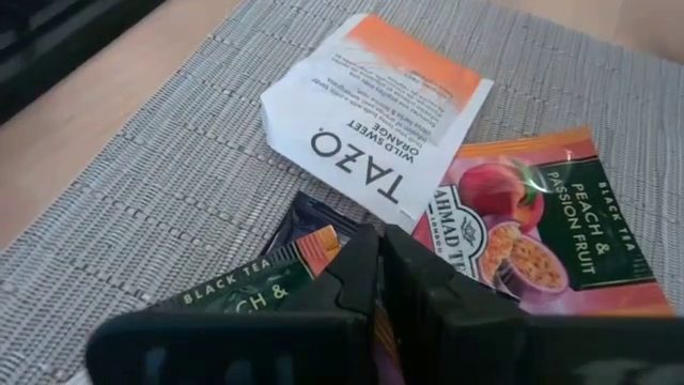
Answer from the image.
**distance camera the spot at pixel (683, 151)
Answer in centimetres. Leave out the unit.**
13

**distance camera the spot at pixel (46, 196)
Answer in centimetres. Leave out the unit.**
9

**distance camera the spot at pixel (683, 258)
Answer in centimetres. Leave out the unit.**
11

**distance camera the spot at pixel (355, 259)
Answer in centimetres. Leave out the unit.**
8

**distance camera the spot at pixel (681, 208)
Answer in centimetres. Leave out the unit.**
12

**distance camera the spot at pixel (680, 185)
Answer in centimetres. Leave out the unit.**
12

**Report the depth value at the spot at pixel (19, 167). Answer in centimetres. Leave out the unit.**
9

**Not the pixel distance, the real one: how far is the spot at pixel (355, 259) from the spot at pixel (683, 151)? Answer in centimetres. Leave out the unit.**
14

